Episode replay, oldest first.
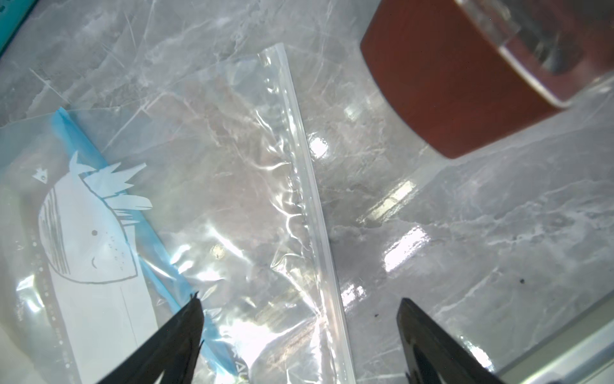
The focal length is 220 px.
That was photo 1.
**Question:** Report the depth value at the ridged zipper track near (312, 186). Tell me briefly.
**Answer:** 15.2 cm or so.

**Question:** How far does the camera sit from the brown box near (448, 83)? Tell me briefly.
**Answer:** Looks like 9.7 cm.

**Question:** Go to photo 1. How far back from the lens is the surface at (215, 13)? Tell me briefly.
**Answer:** Roughly 15.8 cm.

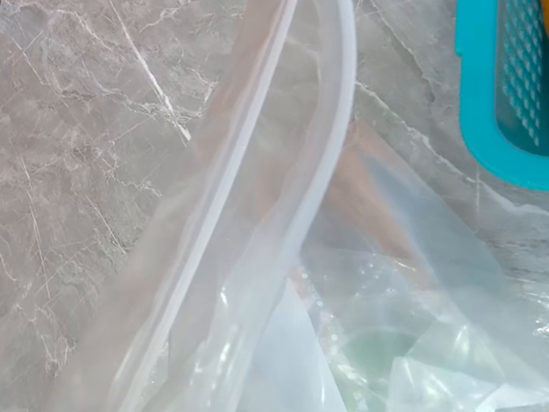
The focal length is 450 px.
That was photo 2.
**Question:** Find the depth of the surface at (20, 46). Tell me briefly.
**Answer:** The depth is 58.4 cm.

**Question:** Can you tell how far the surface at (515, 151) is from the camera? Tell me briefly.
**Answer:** Somewhere near 21.6 cm.

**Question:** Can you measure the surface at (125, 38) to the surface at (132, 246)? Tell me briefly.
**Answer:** Approximately 23.2 cm.

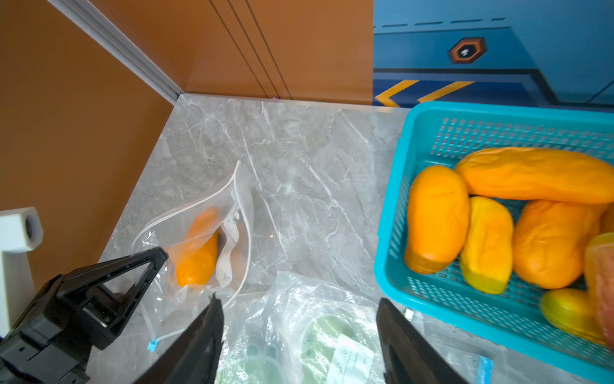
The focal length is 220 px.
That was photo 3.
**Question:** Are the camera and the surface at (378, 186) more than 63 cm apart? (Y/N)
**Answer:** N

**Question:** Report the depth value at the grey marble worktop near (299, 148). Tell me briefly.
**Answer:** Somewhere near 48.2 cm.

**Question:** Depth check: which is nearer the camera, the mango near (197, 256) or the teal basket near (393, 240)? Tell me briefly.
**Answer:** The teal basket is closest.

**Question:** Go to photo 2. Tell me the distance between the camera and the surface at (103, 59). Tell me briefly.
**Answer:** 50.2 cm or so.

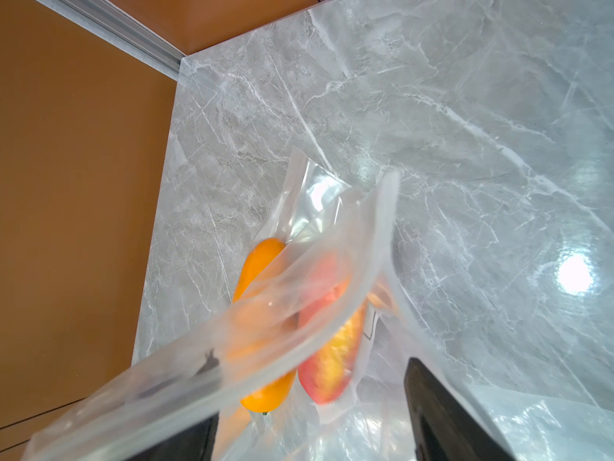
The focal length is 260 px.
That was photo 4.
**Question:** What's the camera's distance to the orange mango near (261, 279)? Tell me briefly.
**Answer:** Estimated at 28.4 cm.

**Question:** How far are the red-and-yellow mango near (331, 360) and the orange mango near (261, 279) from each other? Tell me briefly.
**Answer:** approx 11.0 cm

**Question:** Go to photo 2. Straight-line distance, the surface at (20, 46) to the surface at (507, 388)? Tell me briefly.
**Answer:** About 64.9 cm, straight-line.

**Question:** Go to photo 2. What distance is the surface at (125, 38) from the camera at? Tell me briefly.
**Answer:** Approximately 49.5 cm.

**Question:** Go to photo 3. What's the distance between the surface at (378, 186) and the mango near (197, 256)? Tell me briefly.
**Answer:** Straight line: 35.0 cm.

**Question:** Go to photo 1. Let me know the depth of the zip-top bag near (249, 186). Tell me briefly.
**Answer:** Maybe 15.9 cm.

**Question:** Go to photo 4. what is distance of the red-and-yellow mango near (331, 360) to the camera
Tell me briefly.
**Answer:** Its depth is about 21.9 cm.

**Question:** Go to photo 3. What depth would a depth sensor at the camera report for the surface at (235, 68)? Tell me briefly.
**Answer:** Estimated at 51.3 cm.

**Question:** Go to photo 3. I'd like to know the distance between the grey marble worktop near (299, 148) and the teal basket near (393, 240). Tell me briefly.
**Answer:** I'd say 26.8 cm.

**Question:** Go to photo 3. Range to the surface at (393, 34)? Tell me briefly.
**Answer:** Maybe 33.1 cm.

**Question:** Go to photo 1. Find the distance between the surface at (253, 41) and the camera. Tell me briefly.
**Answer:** The depth is 15.4 cm.

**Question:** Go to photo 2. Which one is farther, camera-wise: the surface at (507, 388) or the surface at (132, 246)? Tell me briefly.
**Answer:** It would be the surface at (132, 246).

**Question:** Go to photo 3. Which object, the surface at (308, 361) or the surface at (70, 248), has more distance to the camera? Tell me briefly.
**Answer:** The surface at (70, 248) lies farther out.

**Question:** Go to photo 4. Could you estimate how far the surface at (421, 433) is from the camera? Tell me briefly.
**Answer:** Around 8.3 cm.

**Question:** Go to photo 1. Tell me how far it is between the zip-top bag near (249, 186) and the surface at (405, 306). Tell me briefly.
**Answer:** I'd say 11.7 cm.

